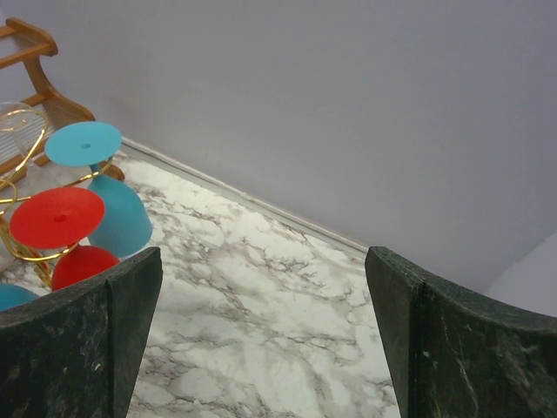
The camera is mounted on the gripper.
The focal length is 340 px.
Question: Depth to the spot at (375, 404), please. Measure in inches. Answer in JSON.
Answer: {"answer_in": 22.1}

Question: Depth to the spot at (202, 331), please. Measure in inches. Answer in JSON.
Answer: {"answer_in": 23.6}

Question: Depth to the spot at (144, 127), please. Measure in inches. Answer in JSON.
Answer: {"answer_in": 32.8}

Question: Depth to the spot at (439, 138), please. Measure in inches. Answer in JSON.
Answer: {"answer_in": 21.3}

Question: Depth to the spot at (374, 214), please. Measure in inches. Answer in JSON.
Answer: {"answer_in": 27.8}

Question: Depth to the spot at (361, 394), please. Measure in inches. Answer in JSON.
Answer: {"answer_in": 22.4}

